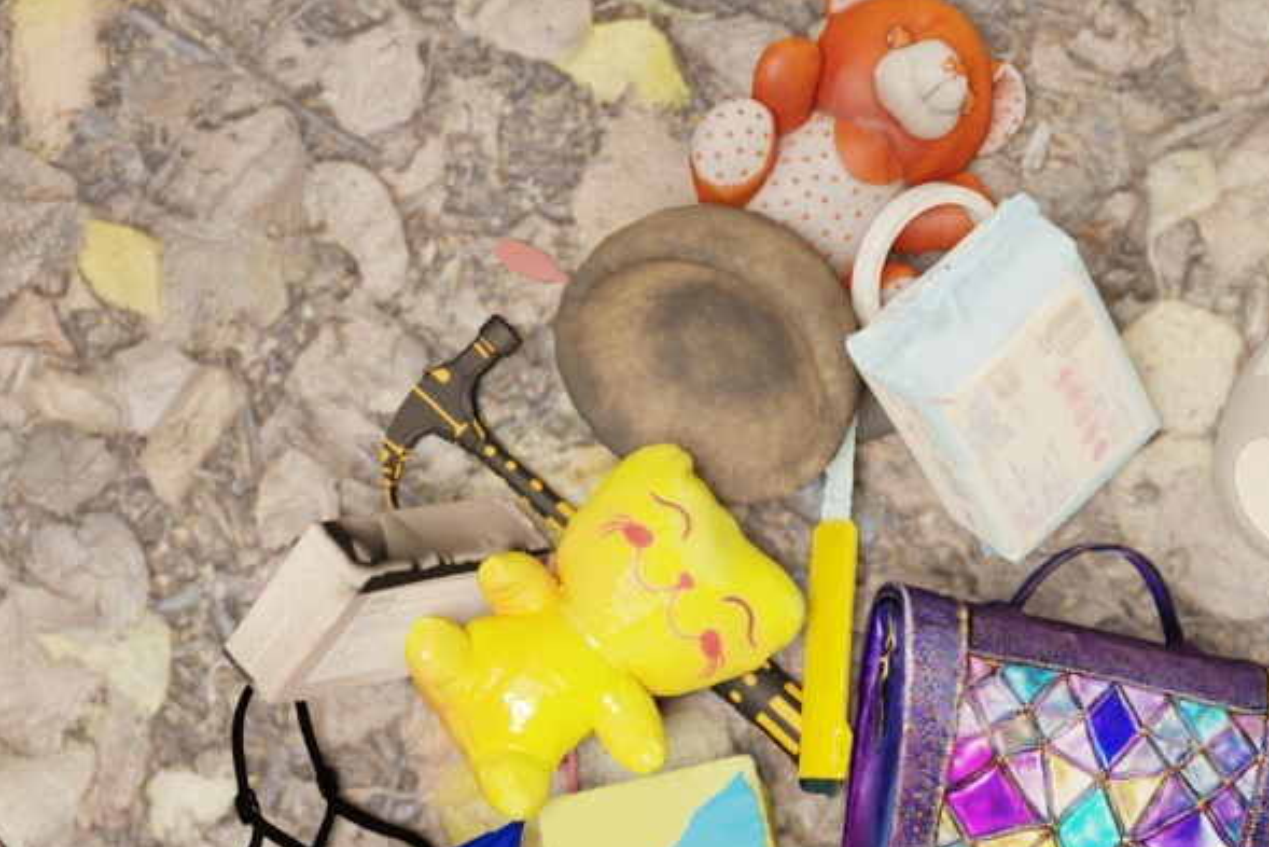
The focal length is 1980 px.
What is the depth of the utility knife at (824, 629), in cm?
102.6
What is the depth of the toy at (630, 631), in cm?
99.7
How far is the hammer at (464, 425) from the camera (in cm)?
106.8
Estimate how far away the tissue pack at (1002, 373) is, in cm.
99.2
